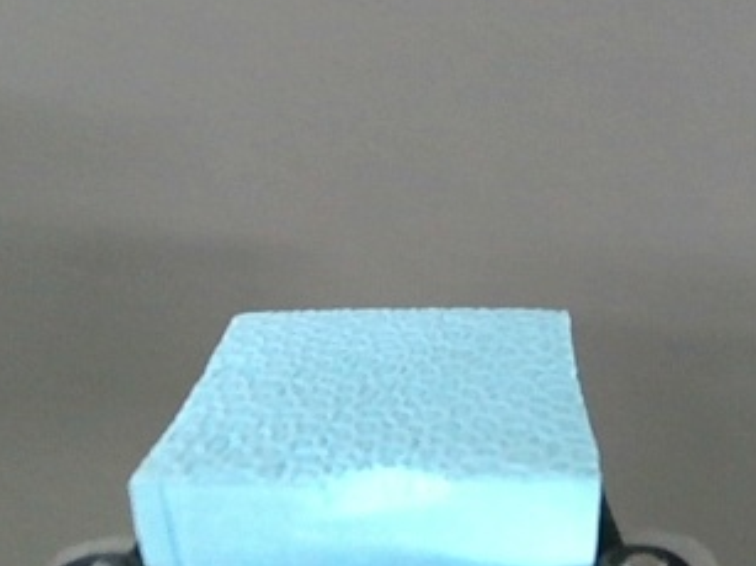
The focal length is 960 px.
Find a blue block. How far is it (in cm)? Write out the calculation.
Pixel: (365, 500)
Edge pixels: (136, 529), (597, 529)
Size in pixels = 597 - 136 = 461 px
True size: about 5.6 cm
Distance from the camera = focal length * true size / size in pixels = 960 * 5.6 / 461 = 11.7 cm
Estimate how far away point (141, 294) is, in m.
0.323
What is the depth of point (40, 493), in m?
0.337
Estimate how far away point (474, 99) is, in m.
0.306
